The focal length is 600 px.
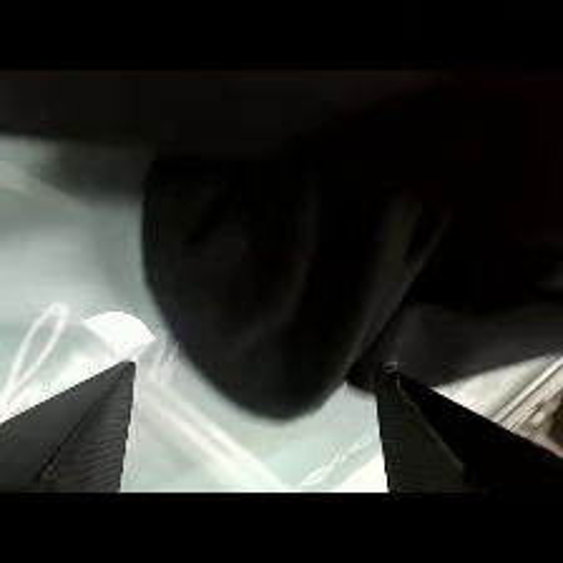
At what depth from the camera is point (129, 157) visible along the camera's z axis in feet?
0.546

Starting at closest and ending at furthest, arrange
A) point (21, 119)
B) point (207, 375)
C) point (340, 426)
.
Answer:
point (21, 119), point (207, 375), point (340, 426)

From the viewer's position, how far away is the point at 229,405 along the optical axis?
9.27 inches

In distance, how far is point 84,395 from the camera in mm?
97

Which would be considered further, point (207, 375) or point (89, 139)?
point (207, 375)

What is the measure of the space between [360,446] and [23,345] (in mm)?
206

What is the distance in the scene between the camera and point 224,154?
182 mm

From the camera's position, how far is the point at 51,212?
158 mm

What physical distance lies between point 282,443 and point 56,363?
127 millimetres

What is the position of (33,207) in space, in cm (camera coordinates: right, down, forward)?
(-5.9, -2.2, 15.5)

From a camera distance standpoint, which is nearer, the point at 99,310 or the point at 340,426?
the point at 99,310

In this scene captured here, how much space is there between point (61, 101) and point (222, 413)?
0.131m

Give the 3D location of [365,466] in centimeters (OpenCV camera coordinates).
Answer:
(5.7, 9.6, 33.1)

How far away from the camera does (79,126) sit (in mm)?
154

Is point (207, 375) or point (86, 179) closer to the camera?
point (86, 179)

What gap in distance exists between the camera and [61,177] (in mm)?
157

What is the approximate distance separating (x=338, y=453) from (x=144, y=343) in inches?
5.95

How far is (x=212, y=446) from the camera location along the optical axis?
0.236 m

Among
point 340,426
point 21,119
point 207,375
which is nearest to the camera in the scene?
point 21,119

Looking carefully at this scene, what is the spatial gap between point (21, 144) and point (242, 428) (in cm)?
14.4

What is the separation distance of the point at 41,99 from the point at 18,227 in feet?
0.107

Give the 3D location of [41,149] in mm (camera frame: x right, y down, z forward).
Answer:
(-55, -35, 150)

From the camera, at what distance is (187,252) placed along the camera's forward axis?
189 millimetres
